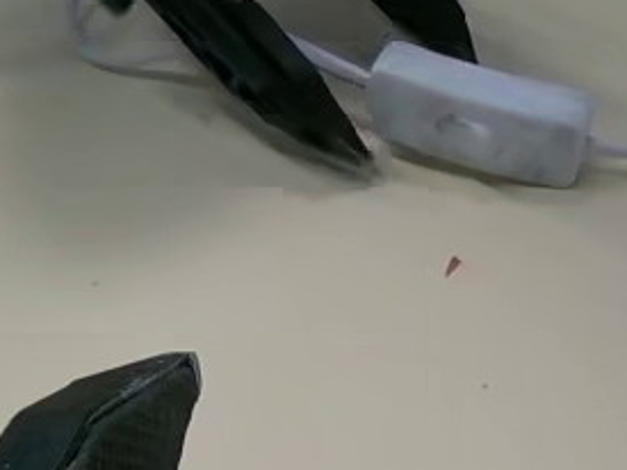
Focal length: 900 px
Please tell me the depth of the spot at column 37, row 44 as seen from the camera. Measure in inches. Somewhere near 13 inches.
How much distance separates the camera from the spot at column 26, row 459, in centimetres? Estimated at 7 centimetres.
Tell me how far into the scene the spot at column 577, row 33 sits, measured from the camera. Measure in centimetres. Depth: 29 centimetres.
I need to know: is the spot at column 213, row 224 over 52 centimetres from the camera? No
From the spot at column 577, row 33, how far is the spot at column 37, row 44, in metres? Roughly 0.18 metres.
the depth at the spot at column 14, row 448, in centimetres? 7 centimetres, roughly.
